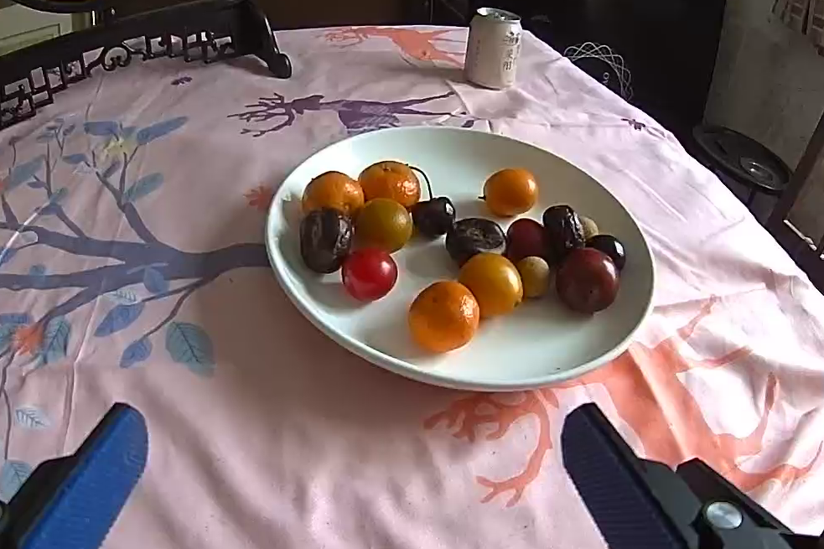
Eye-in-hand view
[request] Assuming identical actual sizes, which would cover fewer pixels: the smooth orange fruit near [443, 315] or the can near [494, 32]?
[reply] the can
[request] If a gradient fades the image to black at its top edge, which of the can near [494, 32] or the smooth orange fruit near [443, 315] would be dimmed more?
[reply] the can
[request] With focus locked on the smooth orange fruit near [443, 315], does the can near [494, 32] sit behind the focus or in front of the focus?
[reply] behind the focus
